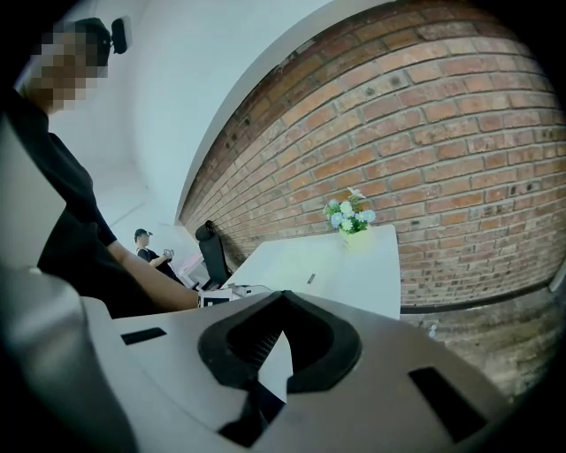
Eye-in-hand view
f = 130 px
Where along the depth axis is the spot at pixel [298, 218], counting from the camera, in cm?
Around 68.0 centimetres.
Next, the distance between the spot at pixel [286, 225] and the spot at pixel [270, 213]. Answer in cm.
Approximately 12.0 centimetres.
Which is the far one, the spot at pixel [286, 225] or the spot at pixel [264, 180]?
That's the spot at pixel [286, 225].
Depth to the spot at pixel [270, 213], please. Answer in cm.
It's about 77.3 centimetres away.
